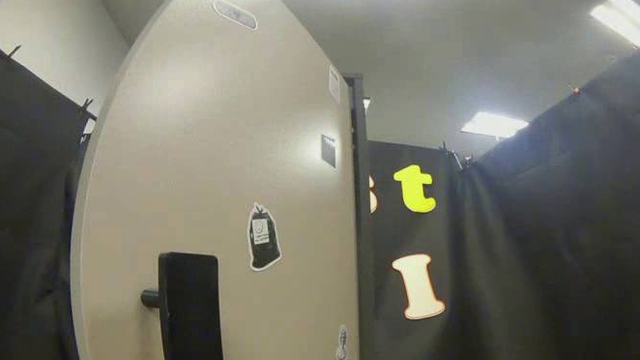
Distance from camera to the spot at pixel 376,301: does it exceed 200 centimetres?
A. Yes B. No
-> B.
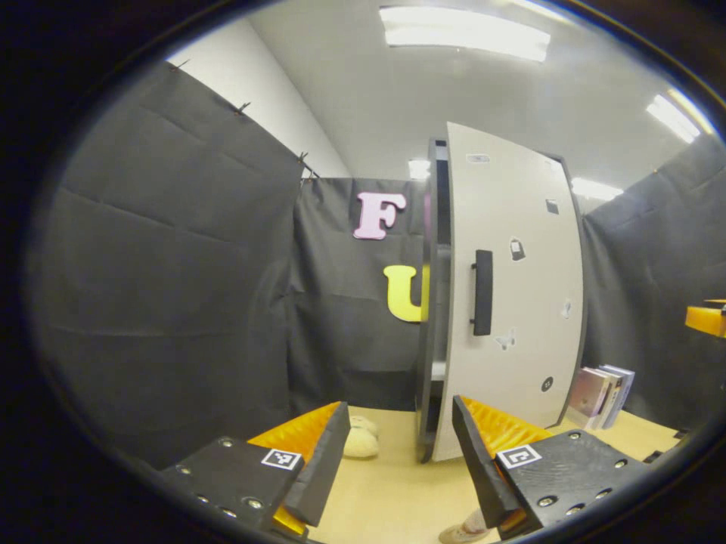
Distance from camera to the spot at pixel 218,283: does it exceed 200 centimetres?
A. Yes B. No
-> B.
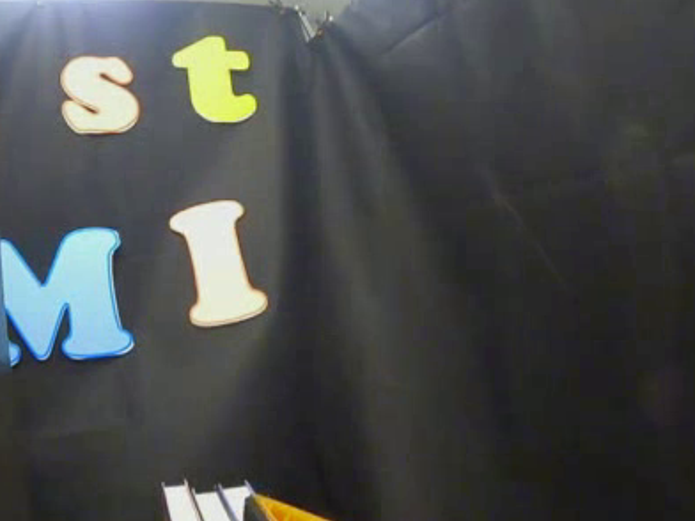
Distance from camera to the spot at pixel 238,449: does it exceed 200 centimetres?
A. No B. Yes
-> A.
